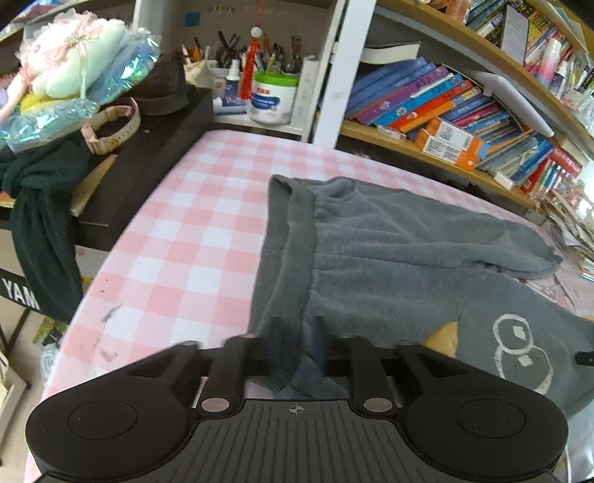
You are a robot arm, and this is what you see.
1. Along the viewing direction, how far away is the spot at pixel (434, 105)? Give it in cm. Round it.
Roughly 47 centimeters
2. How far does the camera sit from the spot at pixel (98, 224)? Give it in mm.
Roughly 214 millimeters
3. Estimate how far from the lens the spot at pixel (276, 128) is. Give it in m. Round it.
Roughly 0.51 meters
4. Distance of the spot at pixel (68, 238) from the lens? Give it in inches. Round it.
Roughly 8 inches
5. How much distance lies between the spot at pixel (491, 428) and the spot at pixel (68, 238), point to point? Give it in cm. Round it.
Roughly 32 centimeters
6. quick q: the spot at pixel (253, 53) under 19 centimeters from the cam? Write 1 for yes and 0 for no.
0
